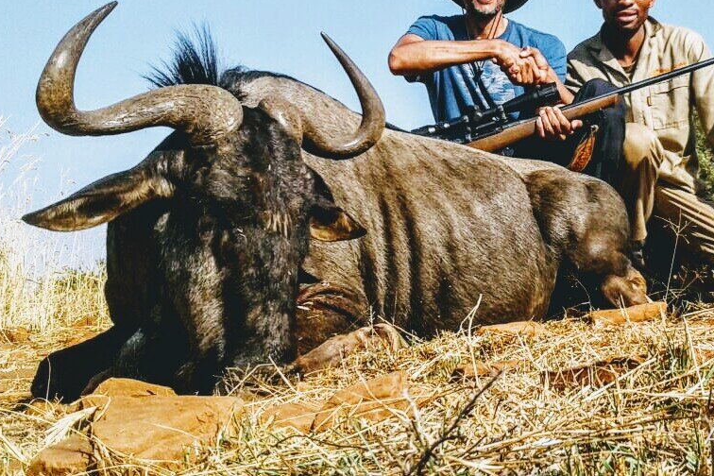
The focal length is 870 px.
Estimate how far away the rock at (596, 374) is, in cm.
279.1
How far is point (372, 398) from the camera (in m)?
2.691
